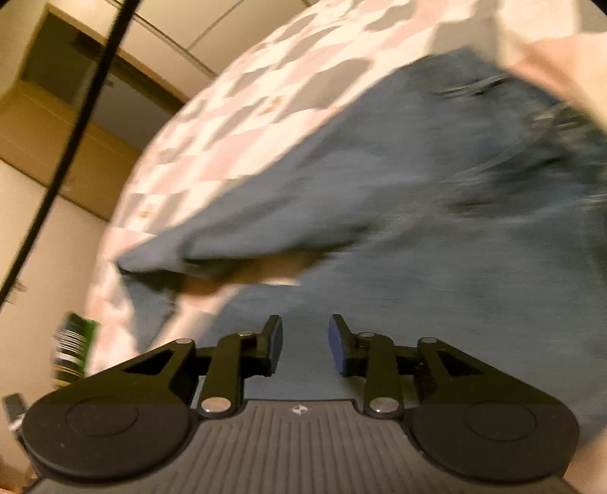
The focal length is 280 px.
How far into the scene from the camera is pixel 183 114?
1116 millimetres

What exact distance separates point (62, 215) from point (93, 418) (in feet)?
7.755

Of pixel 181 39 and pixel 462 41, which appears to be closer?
pixel 462 41

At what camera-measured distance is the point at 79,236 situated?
5.492 ft

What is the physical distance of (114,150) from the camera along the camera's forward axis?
2.040 meters

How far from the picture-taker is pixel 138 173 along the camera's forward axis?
46.63 inches

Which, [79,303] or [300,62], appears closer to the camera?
[300,62]

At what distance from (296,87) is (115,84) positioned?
10.894 feet

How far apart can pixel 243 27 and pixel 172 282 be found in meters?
2.050

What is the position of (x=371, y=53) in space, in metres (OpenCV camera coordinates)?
(0.124, -0.350, 0.380)

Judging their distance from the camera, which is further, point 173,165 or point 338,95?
point 173,165

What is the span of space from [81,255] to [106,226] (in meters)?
0.346

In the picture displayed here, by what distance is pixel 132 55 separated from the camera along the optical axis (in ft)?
4.937

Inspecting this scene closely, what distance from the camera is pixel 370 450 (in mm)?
44

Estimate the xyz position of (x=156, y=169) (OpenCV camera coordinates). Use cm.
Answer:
(-48.3, -30.2, 85.2)

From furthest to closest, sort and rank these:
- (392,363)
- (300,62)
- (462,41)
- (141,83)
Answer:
(141,83) > (300,62) > (462,41) > (392,363)

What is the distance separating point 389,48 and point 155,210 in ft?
2.275

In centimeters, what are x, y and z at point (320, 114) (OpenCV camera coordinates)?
(3.4, -22.0, 39.4)

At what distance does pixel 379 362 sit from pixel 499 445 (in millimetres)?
45

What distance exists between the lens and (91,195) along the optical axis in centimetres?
177.2

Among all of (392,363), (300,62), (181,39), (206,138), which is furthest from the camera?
(181,39)

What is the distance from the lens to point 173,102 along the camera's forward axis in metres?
2.892

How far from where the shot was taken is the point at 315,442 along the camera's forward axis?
0.047 meters
